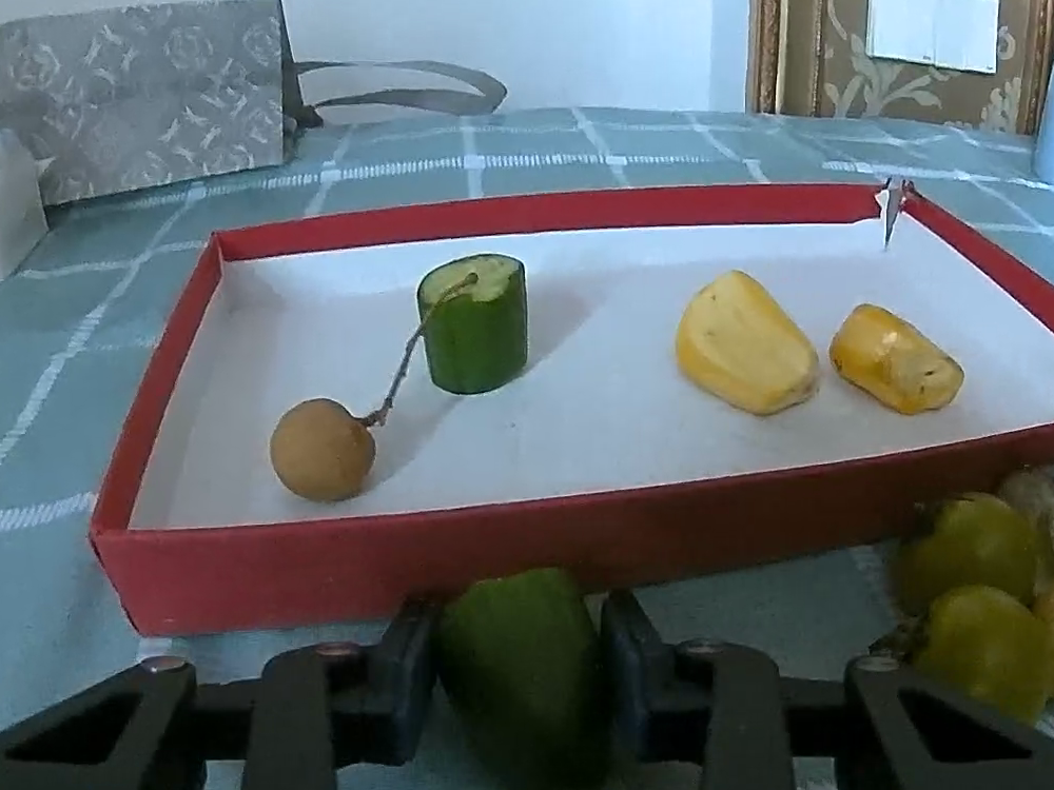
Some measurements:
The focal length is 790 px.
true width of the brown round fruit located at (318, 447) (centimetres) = 2.7
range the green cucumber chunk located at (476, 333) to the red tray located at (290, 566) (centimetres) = 10.2
